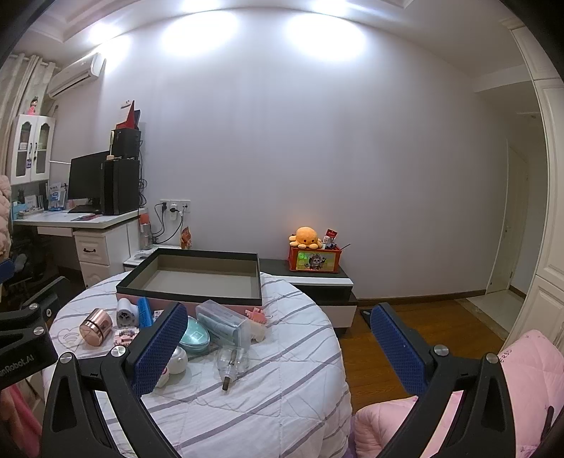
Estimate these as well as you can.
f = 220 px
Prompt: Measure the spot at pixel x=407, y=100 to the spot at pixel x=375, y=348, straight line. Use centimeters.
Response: 196 cm

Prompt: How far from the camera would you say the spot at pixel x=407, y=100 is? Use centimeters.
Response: 141 cm

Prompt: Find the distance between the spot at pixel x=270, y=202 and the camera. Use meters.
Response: 1.52 m

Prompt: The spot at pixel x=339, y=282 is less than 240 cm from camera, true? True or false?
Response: true

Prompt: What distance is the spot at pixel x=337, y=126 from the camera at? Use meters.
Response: 1.43 m

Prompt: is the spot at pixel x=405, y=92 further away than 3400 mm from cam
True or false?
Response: false

